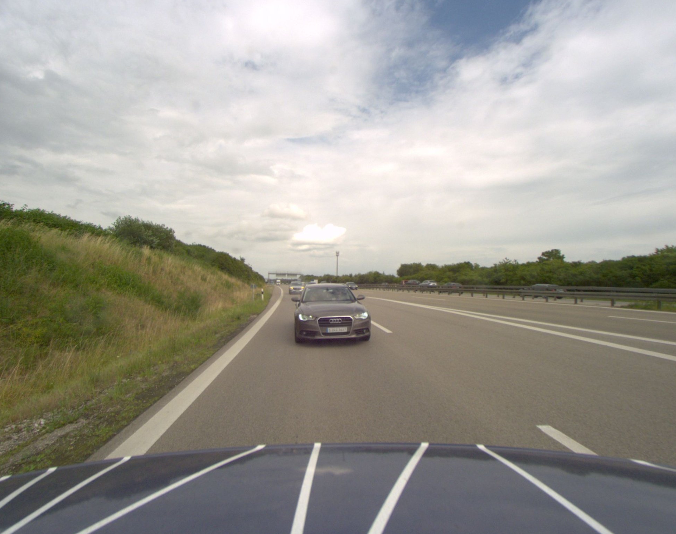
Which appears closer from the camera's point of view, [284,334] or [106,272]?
[284,334]

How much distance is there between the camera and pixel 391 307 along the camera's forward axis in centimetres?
1860

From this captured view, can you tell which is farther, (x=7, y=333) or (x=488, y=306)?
(x=488, y=306)

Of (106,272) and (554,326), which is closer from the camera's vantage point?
(554,326)

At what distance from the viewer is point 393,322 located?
1248 centimetres

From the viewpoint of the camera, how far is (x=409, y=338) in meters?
8.86

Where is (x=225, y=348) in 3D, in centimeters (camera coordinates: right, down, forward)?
(-302, 216, 812)

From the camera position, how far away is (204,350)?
769 centimetres

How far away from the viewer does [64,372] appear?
20.9 feet

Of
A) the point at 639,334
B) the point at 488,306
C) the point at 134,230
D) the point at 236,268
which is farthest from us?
the point at 236,268

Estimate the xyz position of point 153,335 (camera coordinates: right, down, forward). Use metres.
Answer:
(-6.73, 2.49, 10.94)

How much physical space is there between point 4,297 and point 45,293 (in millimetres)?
1430

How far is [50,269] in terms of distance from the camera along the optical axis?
10.2 metres

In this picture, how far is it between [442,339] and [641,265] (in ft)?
126

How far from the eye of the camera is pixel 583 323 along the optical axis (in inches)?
446

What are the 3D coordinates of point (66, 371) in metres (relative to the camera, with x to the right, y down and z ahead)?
(-5.77, 2.22, 6.23)

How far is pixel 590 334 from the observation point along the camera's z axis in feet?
30.2

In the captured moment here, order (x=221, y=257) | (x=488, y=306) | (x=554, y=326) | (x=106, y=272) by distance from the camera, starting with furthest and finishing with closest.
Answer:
(x=221, y=257), (x=488, y=306), (x=106, y=272), (x=554, y=326)

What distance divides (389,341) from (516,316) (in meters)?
8.21

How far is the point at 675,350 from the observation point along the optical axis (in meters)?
7.23

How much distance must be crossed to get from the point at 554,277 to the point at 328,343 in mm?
46146

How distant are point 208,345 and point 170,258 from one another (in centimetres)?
2617

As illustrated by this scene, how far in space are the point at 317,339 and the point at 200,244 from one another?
69176 millimetres
